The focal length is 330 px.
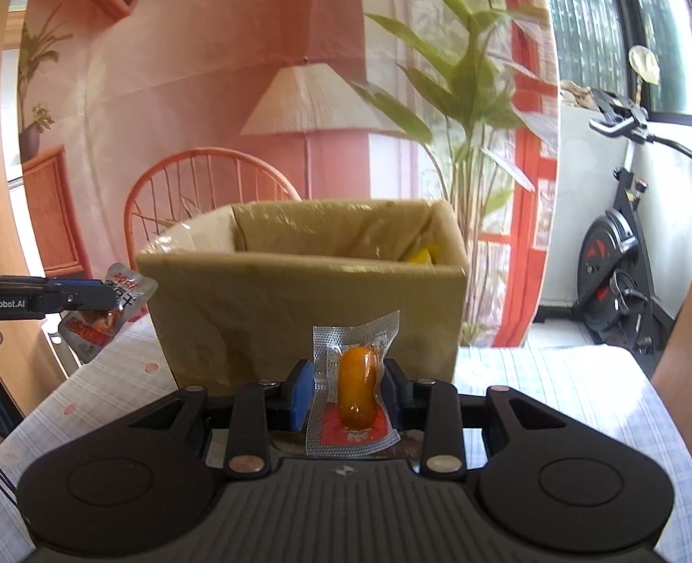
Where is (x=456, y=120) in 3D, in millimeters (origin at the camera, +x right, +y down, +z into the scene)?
(199, -288, 533)

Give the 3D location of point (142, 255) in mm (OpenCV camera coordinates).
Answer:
(-194, -25, 280)

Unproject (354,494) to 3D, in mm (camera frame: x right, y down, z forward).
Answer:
(2, 36, 48)

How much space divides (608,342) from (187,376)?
4.957 ft

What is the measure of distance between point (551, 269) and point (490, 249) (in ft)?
3.723

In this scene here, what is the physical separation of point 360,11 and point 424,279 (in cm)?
51.5

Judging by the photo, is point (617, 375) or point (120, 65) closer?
point (617, 375)

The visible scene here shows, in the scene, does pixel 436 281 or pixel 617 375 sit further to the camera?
pixel 617 375

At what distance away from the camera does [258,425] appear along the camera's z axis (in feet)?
0.229

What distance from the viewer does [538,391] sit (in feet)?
1.247

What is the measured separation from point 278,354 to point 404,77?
1.635 ft

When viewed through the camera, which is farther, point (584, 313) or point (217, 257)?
point (584, 313)

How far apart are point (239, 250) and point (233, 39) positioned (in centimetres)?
38.7

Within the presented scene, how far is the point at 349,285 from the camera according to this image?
0.240m

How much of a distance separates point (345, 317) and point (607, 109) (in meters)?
1.321

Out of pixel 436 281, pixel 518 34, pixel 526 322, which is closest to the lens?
pixel 436 281

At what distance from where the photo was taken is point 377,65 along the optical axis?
1.613ft

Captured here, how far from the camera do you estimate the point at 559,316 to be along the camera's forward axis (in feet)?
4.601

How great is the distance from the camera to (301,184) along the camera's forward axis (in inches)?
22.96

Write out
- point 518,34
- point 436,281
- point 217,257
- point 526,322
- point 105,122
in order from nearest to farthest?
1. point 436,281
2. point 217,257
3. point 518,34
4. point 105,122
5. point 526,322

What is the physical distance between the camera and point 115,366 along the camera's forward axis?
0.460m

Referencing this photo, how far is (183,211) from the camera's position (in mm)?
594

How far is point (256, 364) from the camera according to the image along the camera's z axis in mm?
292
